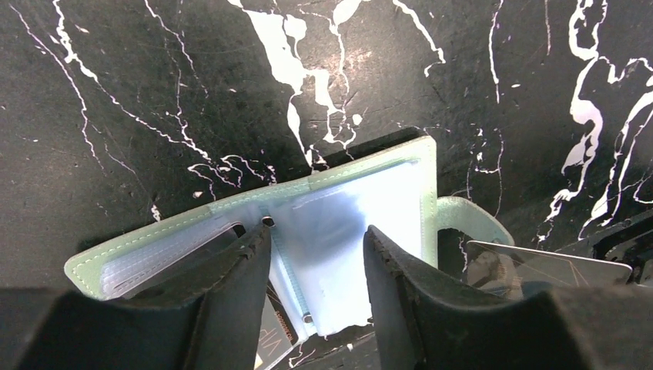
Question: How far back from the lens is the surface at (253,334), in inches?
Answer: 4.4

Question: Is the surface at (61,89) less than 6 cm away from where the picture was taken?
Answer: No.

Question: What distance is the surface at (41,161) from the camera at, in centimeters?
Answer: 11.3

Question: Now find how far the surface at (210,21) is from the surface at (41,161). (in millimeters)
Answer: 75

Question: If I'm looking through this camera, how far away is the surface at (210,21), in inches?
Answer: 4.2

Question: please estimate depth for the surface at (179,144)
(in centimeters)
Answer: 12.3

